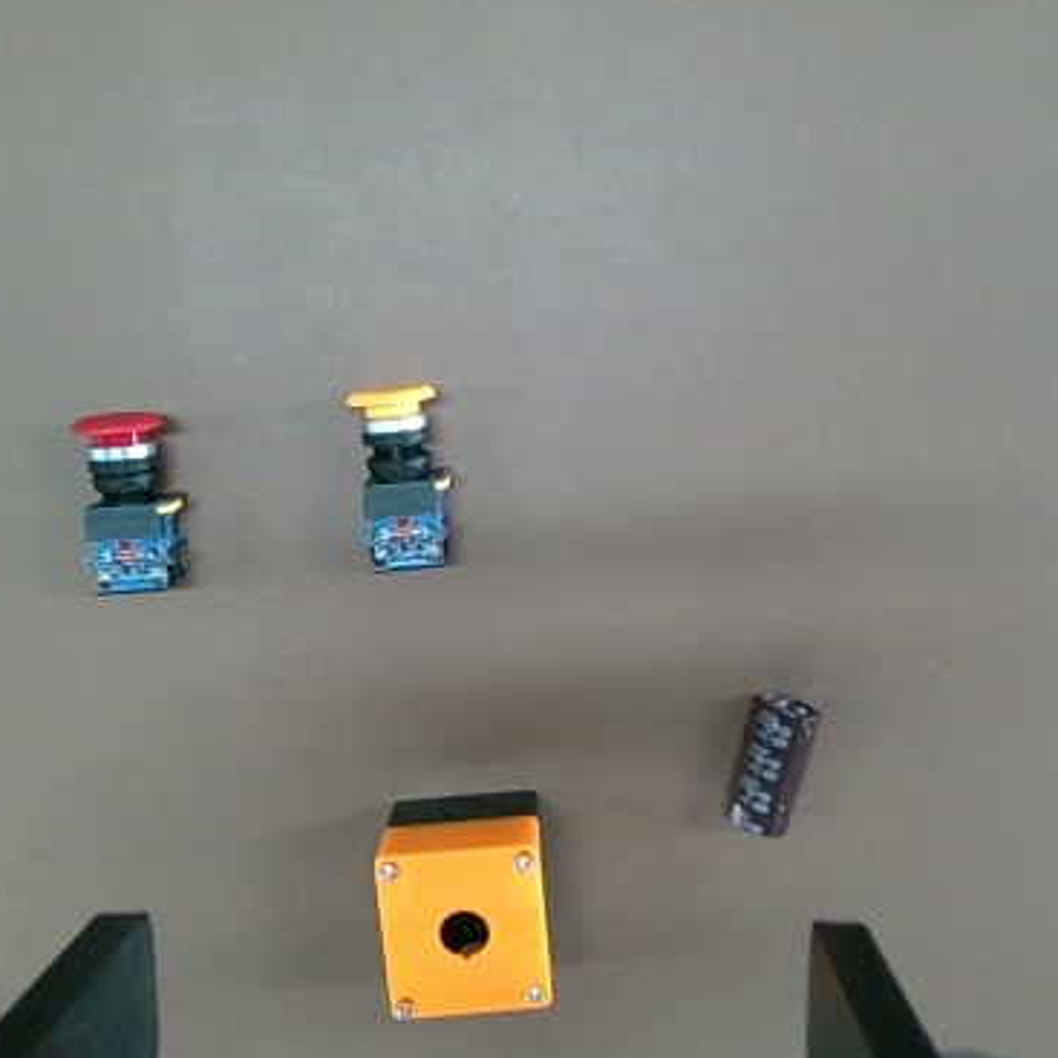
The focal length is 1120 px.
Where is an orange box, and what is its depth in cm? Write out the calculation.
Location: (459, 869)
Edges: (453, 796), (470, 1012)
Size in pixels = √((470 − 453)² + (1012 − 796)²) = 217 px
Actual size ≈ 9.6 cm
Distance = focal length × actual size ÷ size in pixels = 1120 × 9.6 ÷ 217 = 49.5 cm
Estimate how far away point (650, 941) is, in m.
0.56
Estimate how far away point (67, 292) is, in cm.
49.0
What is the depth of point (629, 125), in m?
0.48
